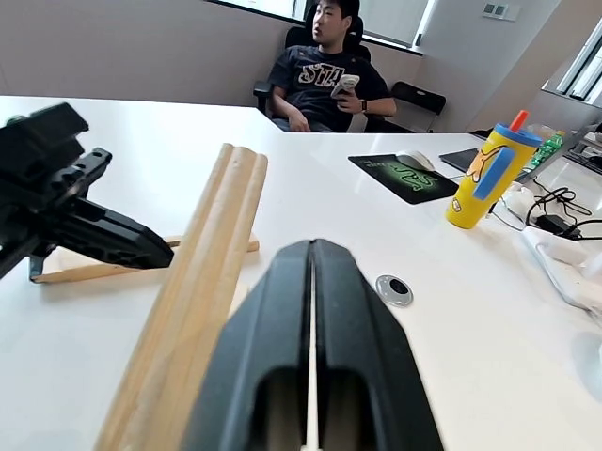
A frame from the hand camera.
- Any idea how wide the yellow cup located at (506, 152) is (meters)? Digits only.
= 0.080
